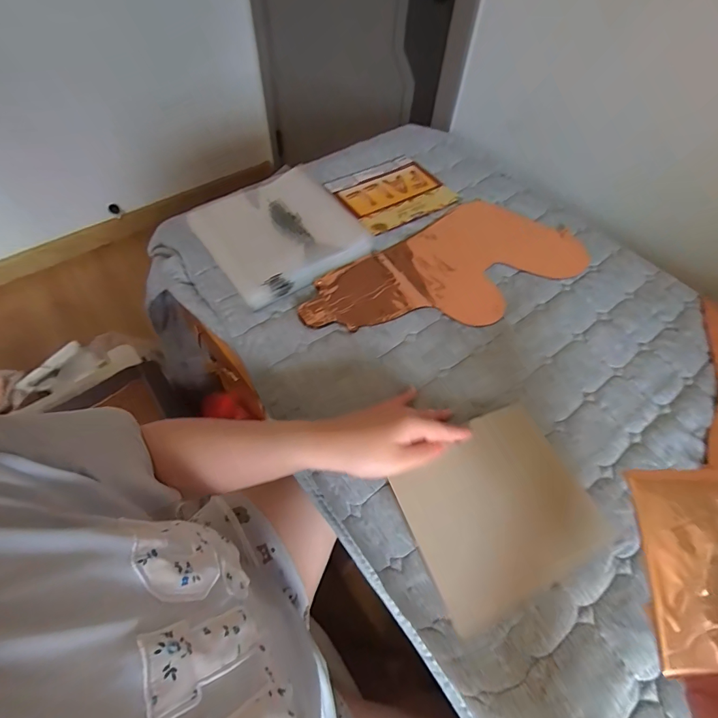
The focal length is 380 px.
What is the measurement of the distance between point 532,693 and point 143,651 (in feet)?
1.01

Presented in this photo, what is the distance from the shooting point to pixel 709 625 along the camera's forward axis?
0.24 meters

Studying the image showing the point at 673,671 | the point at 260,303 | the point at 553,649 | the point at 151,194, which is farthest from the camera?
the point at 151,194

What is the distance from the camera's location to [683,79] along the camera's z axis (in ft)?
1.78

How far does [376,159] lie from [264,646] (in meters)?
0.74

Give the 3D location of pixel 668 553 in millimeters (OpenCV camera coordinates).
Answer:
(206, 130, 252)

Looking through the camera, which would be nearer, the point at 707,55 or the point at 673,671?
the point at 673,671

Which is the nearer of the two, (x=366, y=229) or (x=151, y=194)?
(x=366, y=229)

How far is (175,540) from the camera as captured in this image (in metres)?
0.29

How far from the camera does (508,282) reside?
56.9 cm

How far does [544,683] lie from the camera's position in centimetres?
31.8

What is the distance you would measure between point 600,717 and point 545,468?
0.673ft

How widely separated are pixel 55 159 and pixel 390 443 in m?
1.31

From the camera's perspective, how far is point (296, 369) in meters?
0.47

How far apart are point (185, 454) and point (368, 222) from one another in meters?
0.44

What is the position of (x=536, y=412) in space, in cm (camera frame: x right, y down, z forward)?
(21.3, 6.4, 45.5)

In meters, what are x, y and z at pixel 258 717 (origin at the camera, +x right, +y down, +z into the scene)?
(-0.067, 0.237, 0.250)

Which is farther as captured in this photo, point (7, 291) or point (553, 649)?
point (7, 291)

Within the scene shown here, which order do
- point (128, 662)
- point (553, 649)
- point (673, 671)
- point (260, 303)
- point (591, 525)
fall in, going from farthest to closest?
point (260, 303) > point (591, 525) > point (553, 649) > point (673, 671) > point (128, 662)

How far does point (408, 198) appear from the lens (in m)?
0.66

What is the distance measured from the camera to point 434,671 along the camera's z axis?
1.618 ft

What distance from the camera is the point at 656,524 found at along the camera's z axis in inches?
10.15

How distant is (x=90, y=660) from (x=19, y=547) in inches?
2.76
